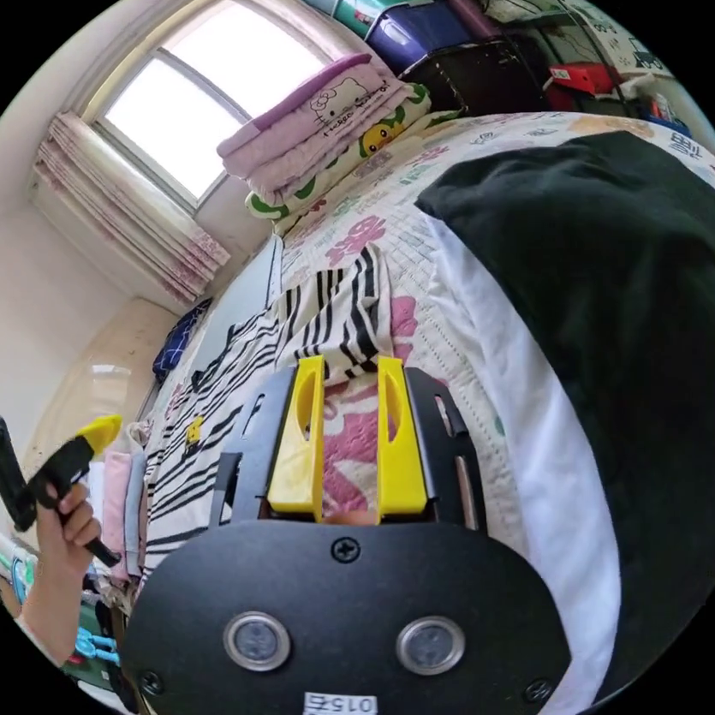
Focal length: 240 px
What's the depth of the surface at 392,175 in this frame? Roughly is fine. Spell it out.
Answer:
Sixty-one centimetres
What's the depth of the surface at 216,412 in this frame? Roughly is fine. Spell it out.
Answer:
Thirty-nine centimetres
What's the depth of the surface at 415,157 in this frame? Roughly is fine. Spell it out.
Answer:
Sixty-one centimetres
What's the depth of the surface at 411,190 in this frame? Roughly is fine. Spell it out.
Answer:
Forty-five centimetres
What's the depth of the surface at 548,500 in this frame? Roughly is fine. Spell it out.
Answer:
Eight centimetres
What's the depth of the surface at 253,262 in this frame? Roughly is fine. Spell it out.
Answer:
One hundred thirty-four centimetres
